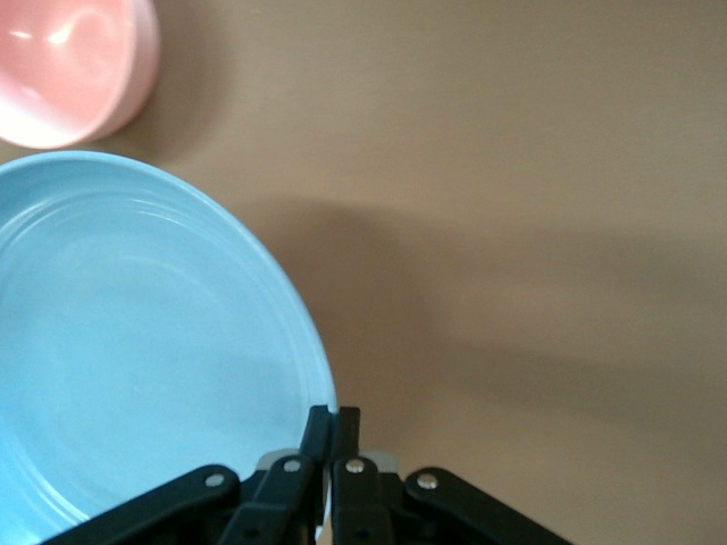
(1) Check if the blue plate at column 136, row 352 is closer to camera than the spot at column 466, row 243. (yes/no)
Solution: yes
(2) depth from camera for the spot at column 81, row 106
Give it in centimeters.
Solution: Its depth is about 29.1 centimeters.
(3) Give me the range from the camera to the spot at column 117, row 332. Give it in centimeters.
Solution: Looks like 19.6 centimeters.
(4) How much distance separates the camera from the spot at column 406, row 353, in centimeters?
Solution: Close to 30.3 centimeters.
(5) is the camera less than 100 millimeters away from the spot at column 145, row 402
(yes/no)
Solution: no
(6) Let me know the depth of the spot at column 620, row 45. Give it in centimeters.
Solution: I'd estimate 24.1 centimeters.
